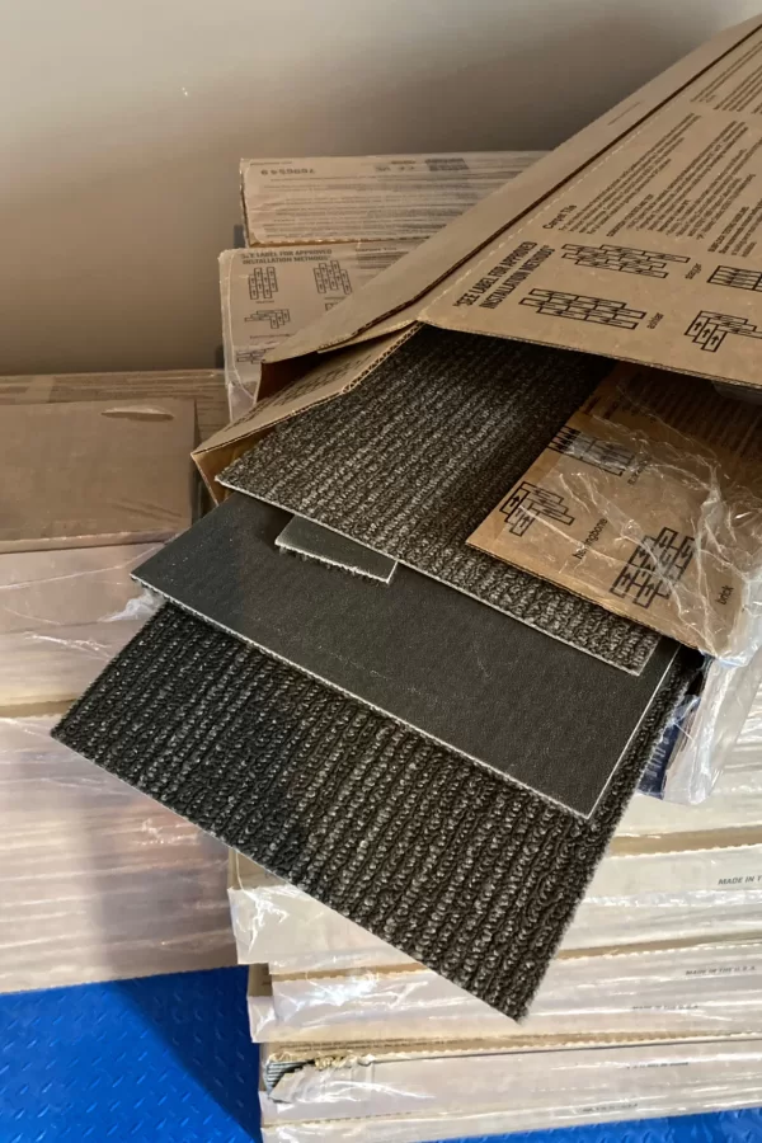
Estimate depth: the cardboard box near (368, 194).
A. 1.60 metres
B. 0.91 metres
C. 2.78 metres
D. 0.52 metres
Answer:
A. 1.60 metres
